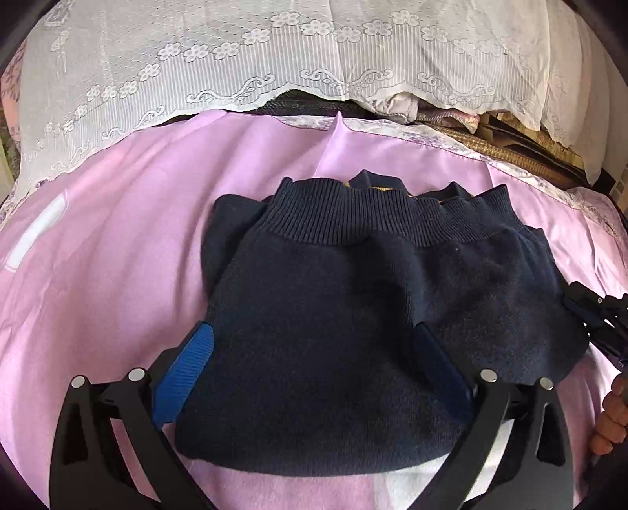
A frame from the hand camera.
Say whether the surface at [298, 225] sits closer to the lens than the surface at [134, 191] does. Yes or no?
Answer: Yes.
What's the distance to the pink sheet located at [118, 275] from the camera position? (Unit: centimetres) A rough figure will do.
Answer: 14cm.
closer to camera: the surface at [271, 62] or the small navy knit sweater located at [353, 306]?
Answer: The small navy knit sweater located at [353, 306].
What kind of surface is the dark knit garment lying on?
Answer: A pink cloth
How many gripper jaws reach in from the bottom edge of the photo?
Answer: Two gripper jaws reach in from the bottom edge.
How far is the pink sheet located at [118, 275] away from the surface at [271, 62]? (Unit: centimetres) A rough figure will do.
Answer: 43cm.
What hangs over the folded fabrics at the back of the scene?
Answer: A white cloth with a floral pattern hangs over the folded fabrics.
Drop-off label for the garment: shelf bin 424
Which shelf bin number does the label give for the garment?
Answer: The garment's label gives shelf bin 424.
